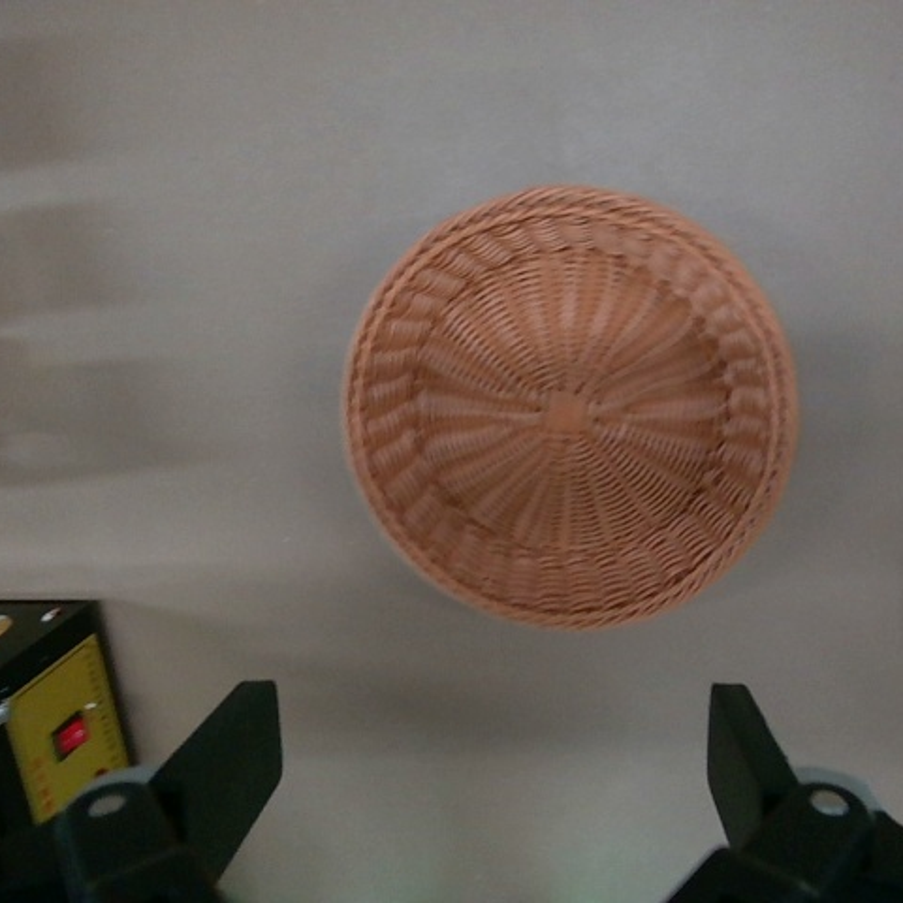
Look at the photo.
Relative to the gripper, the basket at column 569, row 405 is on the right.
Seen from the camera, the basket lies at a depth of 50.9 centimetres.
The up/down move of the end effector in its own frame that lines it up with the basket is 3.3 centimetres up.
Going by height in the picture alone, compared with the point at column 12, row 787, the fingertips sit higher.
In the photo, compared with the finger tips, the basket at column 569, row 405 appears higher.
